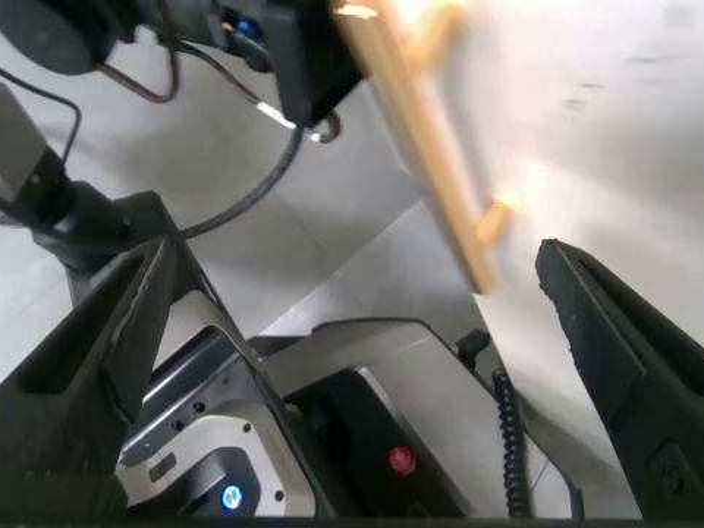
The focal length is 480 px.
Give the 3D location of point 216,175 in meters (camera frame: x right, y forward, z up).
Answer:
(-0.254, 0.873, 0.165)

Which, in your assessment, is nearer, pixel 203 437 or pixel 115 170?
pixel 203 437

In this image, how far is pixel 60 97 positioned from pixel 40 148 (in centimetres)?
32.8

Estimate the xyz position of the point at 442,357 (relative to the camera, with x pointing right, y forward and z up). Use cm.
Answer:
(11.1, 60.0, -11.6)

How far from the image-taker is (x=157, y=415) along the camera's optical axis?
16.85 inches

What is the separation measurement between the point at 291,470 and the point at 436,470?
231 millimetres

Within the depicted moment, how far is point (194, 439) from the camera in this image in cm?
39.9

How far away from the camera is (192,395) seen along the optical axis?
433mm

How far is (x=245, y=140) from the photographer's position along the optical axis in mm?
856

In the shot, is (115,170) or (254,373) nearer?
(254,373)

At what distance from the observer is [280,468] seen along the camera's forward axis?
0.37 metres

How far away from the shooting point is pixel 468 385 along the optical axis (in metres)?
0.57

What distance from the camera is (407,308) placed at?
939 millimetres

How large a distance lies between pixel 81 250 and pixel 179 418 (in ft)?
0.73

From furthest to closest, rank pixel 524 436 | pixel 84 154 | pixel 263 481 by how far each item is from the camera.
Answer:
pixel 84 154
pixel 524 436
pixel 263 481

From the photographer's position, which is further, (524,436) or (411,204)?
(411,204)

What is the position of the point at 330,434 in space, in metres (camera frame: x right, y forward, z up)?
(-0.029, 0.618, -0.223)

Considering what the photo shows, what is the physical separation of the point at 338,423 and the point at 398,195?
50.7cm

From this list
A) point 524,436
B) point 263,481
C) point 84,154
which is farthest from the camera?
point 84,154

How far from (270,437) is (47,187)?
1.066 ft

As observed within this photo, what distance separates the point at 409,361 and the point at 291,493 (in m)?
0.28

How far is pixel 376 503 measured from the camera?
21.69 inches

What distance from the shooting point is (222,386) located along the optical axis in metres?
0.43
